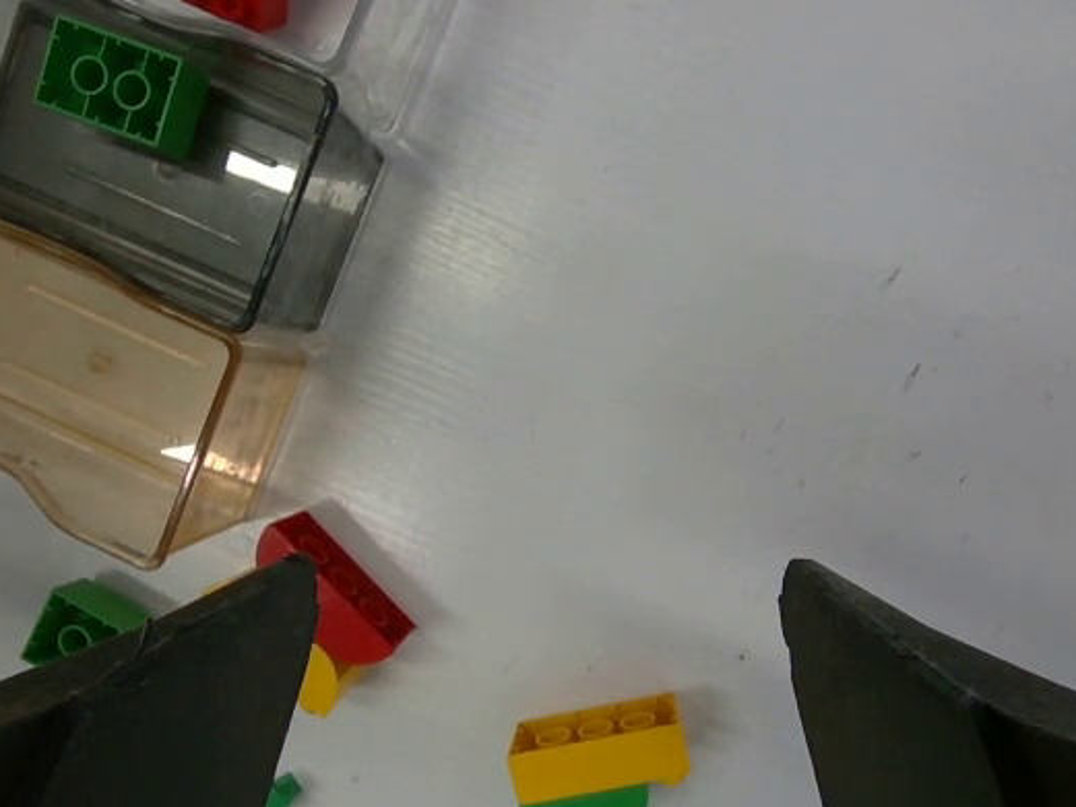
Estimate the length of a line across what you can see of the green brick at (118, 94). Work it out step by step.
Actual span ≈ 3.2 cm
Edges: (106, 130), (137, 43)
Apparent span = √((137 - 106)² + (130 - 43)²) = 92 px
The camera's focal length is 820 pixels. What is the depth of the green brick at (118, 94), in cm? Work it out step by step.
Depth = focal length × actual span / apparent span = 820 × 3.2 / 92 = 28.5 cm
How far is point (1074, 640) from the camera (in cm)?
30.4
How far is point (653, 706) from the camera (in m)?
0.31
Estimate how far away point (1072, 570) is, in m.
0.30
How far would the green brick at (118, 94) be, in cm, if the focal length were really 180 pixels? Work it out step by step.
Depth = focal length × actual span / apparent span = 180 × 3.2 / 92 = 6.3 cm
